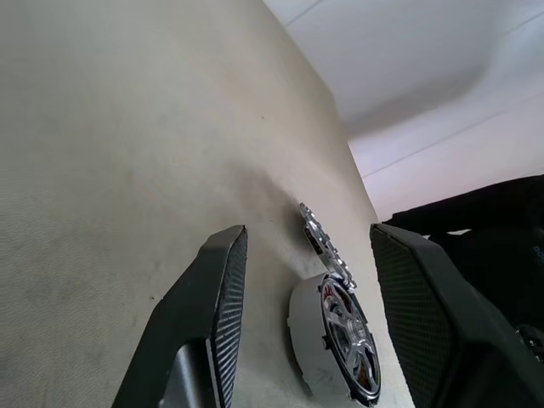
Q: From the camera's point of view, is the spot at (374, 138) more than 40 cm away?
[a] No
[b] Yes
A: b
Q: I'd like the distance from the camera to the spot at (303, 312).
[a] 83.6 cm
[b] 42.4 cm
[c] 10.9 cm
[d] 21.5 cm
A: d
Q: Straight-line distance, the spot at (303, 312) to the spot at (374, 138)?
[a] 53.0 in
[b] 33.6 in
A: b
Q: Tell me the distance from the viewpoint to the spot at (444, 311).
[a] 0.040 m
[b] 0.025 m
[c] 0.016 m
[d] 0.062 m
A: d
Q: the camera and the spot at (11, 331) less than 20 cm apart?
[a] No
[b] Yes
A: b
